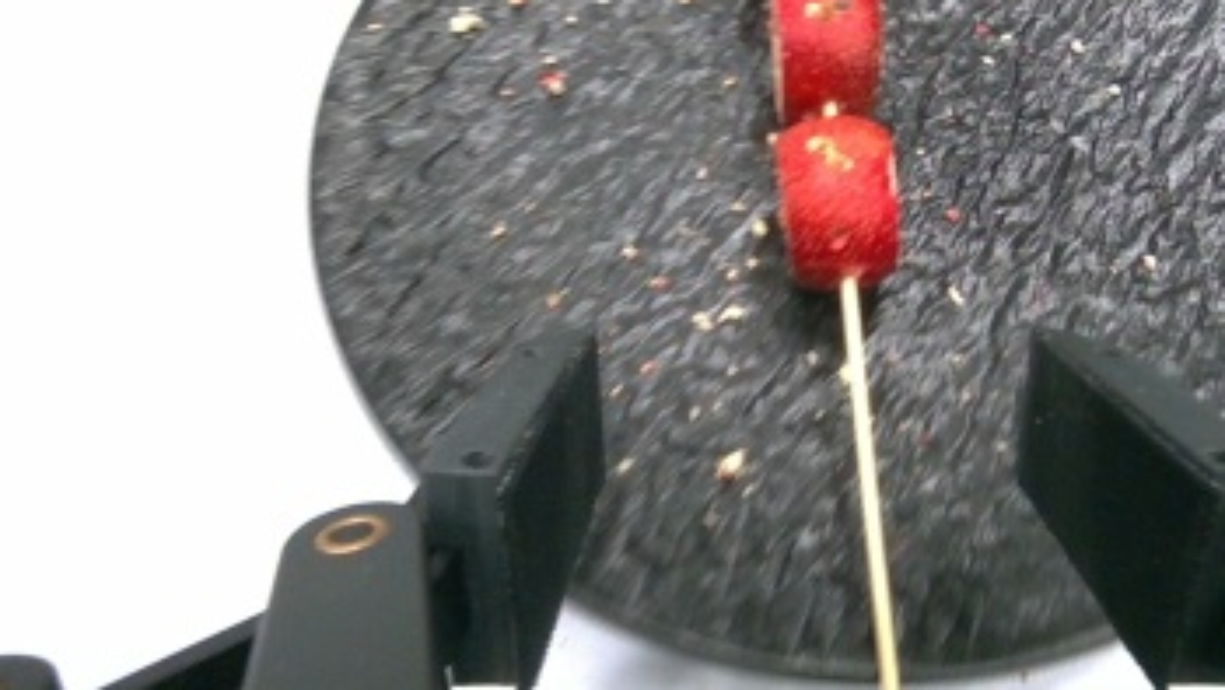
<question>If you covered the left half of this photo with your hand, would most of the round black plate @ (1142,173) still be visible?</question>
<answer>yes</answer>
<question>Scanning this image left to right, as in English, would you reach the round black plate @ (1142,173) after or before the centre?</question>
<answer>after</answer>
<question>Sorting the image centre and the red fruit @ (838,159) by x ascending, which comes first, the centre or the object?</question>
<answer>the centre</answer>
